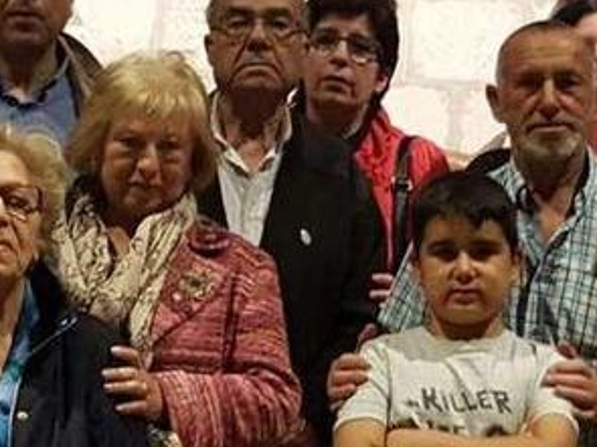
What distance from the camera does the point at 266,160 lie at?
3125mm

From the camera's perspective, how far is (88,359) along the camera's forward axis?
2492mm

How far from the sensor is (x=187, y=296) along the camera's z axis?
8.99ft

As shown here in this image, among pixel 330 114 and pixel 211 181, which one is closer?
pixel 211 181

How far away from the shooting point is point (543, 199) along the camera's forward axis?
117 inches

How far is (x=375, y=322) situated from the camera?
307 cm

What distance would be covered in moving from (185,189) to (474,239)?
0.43 m

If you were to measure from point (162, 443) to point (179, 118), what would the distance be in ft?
1.59

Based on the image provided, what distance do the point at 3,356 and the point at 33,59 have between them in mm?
970

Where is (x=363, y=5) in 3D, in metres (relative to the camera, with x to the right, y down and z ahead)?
(0.12, -0.39, 3.49)

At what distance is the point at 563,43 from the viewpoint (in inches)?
115

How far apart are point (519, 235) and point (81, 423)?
0.76 meters

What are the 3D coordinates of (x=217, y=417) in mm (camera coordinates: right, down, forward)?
(-110, 264, 2637)

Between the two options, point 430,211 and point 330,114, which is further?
point 330,114

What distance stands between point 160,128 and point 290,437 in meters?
0.51

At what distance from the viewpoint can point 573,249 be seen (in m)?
2.91

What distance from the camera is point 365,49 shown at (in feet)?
11.5

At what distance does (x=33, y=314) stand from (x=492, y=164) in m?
0.95

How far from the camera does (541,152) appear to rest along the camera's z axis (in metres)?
2.92

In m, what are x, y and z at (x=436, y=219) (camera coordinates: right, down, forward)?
(0.19, -0.01, 2.74)

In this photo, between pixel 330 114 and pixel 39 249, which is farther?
pixel 330 114
